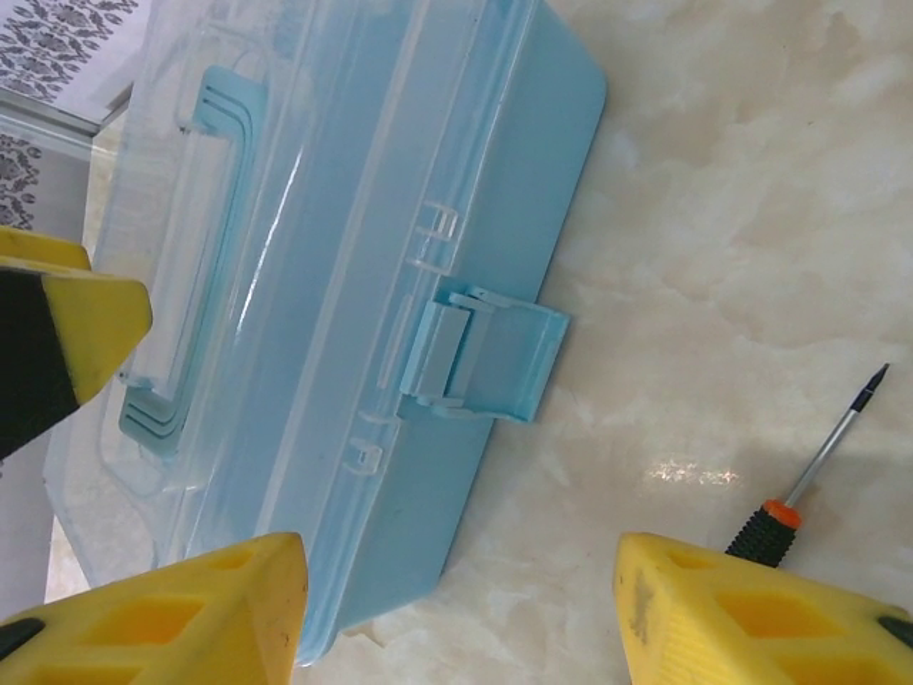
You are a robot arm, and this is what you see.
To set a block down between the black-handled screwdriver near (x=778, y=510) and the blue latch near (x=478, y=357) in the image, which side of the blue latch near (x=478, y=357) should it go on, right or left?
right
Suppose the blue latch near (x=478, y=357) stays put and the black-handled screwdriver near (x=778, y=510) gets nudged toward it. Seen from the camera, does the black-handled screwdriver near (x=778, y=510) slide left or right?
left
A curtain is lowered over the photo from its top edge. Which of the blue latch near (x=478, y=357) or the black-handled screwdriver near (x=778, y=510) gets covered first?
the blue latch
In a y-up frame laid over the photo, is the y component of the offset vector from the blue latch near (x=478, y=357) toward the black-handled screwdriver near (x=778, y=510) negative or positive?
negative
